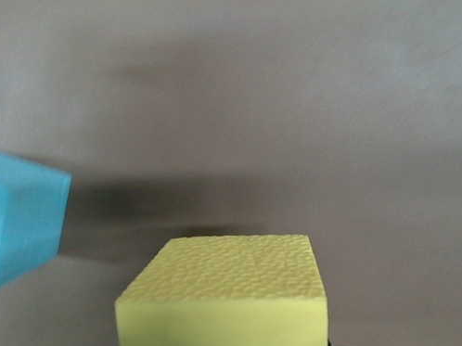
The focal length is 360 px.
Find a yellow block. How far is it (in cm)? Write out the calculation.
Position in the image: (220, 304)
Edges: (116, 310), (326, 303)
Apparent span = sqrt((326 - 116)^2 + (310 - 303)^2) = 210 px
True span: about 6.0 cm
Distance = focal length * true span / apparent span = 360 * 6.0 / 210 = 10.3 cm
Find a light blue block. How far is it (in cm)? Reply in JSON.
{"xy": [14, 195], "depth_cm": 17.8}
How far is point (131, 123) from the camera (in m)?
0.23
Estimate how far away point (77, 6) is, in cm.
22.3
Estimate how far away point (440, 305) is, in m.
0.24
